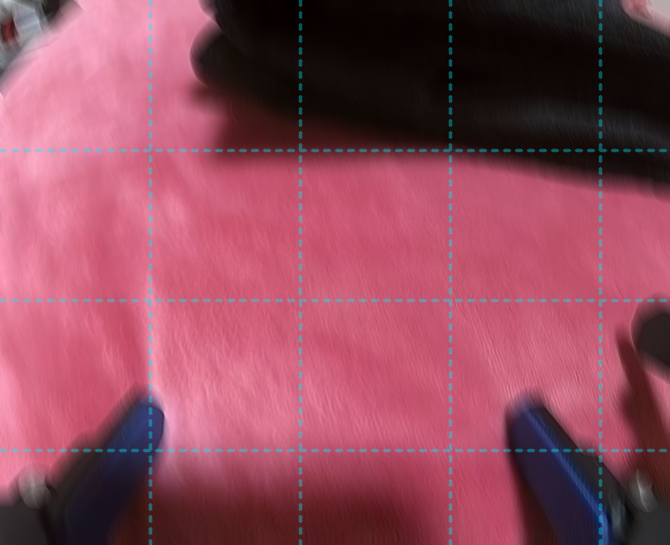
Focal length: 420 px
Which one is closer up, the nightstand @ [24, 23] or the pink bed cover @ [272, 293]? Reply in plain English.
the pink bed cover
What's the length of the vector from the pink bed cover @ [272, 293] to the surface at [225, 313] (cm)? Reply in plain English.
Approximately 1.9 cm.
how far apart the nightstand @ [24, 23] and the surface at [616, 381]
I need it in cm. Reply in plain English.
My estimate is 182.4 cm.
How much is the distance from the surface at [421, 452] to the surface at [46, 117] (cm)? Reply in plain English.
I get 34.0 cm.
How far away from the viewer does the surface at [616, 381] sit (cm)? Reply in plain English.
Its depth is about 13.3 cm.
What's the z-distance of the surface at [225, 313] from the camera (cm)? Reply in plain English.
Around 15.0 cm.
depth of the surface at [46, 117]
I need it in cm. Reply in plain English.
Depth: 25.3 cm.
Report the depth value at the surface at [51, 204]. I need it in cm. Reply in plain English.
Roughly 19.0 cm.
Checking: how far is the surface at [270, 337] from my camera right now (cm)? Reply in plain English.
I'd estimate 14.4 cm.
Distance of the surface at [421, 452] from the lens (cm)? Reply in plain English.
12.0 cm.
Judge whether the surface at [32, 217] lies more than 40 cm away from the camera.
no
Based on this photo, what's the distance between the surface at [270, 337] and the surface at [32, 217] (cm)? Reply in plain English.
About 16.0 cm apart.
